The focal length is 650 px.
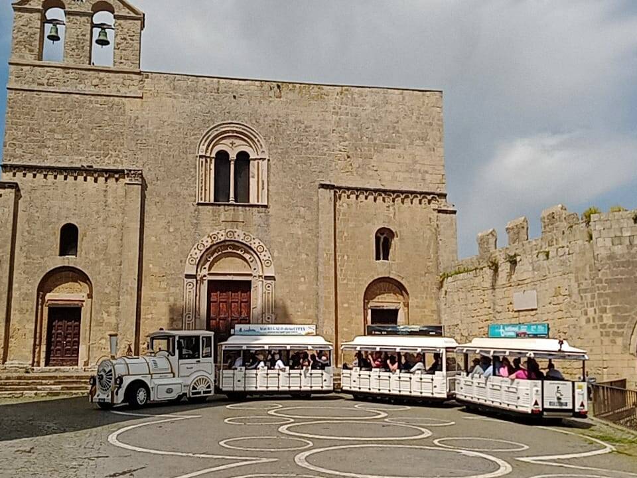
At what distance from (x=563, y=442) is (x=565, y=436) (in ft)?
2.71

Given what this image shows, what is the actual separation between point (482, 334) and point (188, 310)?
10.0 metres

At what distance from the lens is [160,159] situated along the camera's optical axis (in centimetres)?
2292

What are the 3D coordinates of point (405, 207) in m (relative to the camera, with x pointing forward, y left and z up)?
(24.85, -3.25, 1.19)

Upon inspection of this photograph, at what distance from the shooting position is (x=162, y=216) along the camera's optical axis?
74.1 feet

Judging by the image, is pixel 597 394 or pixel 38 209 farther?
pixel 38 209

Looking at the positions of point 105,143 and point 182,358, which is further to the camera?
point 105,143

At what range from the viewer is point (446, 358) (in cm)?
1814

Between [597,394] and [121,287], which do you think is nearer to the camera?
[597,394]

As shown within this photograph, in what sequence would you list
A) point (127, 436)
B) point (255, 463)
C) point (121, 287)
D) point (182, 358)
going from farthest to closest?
point (121, 287)
point (182, 358)
point (127, 436)
point (255, 463)

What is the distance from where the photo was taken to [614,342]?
17130 mm

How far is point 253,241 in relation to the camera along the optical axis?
23108 millimetres

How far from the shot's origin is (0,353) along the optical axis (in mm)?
20405

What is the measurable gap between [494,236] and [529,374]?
28.6ft

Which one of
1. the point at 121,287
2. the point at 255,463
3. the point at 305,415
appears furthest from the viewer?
the point at 121,287

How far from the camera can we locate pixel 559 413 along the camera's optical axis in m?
14.0

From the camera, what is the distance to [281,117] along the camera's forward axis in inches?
960

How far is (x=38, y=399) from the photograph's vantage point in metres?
18.7

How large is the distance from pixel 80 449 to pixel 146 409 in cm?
574

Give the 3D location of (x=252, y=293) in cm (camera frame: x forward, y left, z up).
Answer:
(2300, 234, -191)

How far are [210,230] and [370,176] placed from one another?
6403 millimetres

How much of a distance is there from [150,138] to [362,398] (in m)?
11.6

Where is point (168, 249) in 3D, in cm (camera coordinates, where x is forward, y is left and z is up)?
(2246, 520, -36)
